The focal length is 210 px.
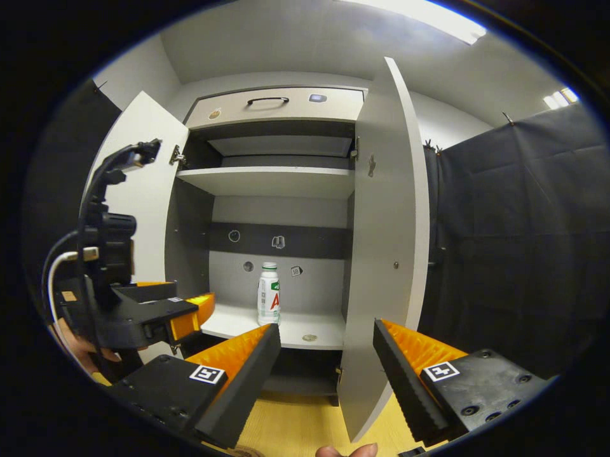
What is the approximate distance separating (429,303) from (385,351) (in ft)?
4.033

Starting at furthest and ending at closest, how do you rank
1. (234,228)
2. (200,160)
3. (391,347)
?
1. (234,228)
2. (200,160)
3. (391,347)

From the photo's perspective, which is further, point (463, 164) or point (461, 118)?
point (461, 118)

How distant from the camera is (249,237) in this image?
71.4 centimetres

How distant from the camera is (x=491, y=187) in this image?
2.230 feet

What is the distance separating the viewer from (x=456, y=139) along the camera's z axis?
4.343 ft

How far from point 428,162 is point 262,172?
3.780 ft

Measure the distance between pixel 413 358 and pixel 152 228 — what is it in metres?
0.534

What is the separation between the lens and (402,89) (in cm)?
17.5

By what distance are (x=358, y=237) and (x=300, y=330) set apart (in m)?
0.343

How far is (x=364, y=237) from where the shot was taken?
342 millimetres

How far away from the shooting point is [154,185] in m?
0.374

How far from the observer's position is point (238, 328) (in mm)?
465

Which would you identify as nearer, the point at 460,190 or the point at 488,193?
the point at 488,193

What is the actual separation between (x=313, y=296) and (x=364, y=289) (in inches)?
16.66

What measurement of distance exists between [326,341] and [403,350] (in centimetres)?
41.9

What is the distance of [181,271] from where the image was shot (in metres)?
0.521

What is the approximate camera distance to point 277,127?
1.626 feet

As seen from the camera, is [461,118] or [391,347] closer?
[391,347]

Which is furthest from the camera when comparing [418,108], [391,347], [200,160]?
[418,108]

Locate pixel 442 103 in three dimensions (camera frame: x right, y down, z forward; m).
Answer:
(1.508, -1.648, 1.486)

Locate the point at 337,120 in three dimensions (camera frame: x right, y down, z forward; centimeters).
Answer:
(7.6, -31.6, 44.8)

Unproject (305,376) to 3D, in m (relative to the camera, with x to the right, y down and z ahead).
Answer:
(-0.013, 0.526, 0.478)
